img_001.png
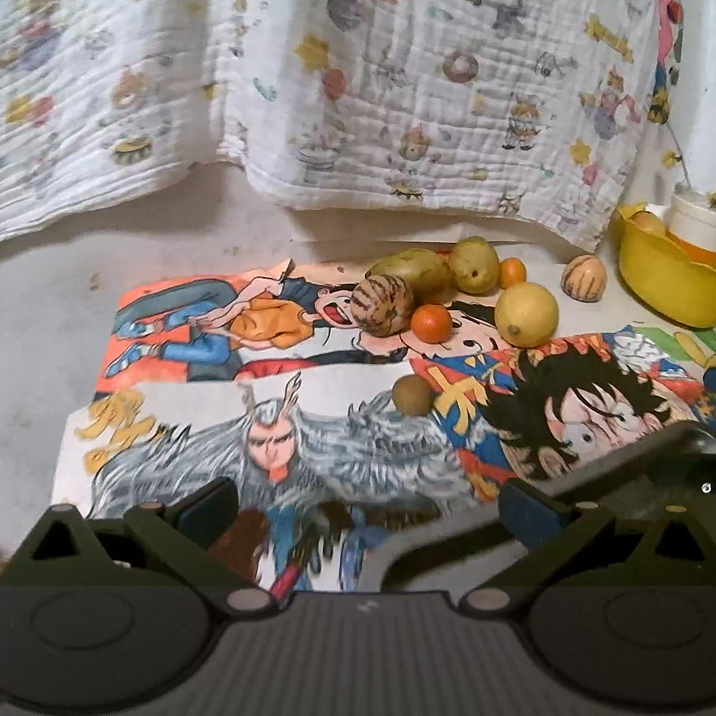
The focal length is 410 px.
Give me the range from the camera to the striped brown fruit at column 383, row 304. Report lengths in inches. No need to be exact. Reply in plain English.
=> In this image, the depth of the striped brown fruit at column 383, row 304 is roughly 12 inches.
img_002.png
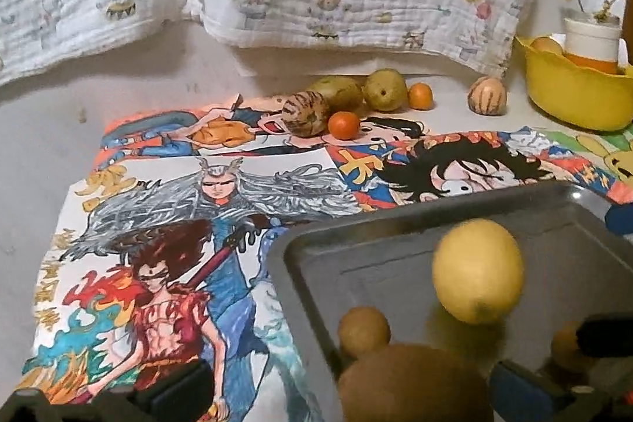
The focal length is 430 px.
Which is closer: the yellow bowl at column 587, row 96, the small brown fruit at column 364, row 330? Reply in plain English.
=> Of the yellow bowl at column 587, row 96 and the small brown fruit at column 364, row 330, the lower depth value goes to the small brown fruit.
